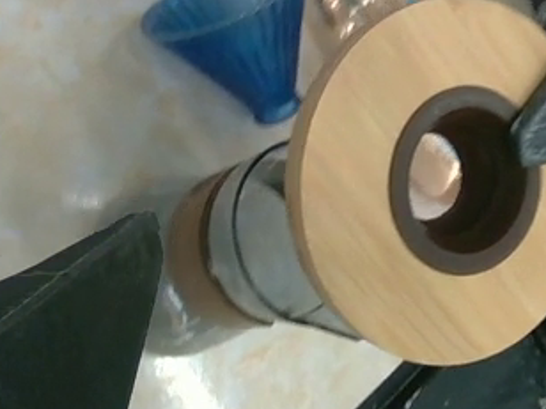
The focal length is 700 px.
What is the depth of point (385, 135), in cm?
21.1
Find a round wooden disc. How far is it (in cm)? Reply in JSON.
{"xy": [426, 314], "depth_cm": 22.1}
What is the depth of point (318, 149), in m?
0.201
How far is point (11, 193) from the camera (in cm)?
31.9
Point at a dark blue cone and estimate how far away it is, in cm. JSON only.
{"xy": [218, 39], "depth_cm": 34.2}
